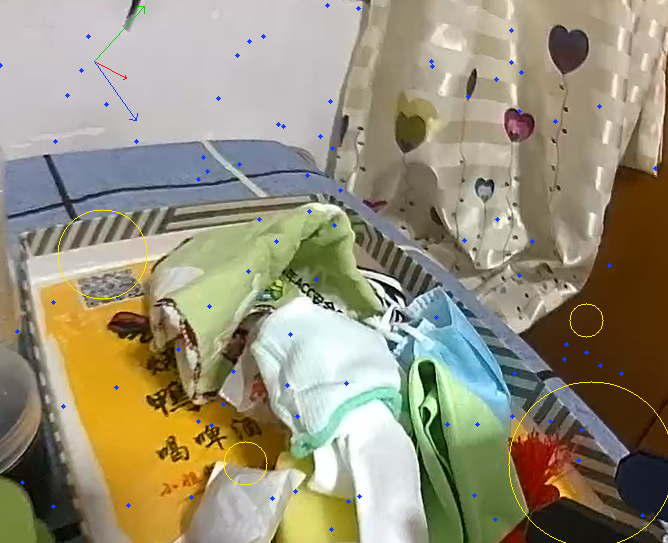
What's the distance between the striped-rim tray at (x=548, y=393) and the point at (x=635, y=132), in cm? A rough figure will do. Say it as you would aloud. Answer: seventy-six centimetres
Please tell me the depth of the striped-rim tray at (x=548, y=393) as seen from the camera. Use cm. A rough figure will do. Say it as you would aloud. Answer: twenty-seven centimetres
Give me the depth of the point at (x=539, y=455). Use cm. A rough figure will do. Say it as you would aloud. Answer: twenty-five centimetres
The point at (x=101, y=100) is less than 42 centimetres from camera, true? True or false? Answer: false
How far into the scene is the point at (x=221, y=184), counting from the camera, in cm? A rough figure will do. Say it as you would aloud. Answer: fifty centimetres
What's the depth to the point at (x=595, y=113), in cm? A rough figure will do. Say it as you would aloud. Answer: sixty-four centimetres
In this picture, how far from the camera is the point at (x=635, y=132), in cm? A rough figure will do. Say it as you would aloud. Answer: eighty-three centimetres
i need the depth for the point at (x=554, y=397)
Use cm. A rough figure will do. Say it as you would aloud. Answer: twenty-seven centimetres
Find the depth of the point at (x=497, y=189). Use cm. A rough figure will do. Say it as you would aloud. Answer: seventy-eight centimetres
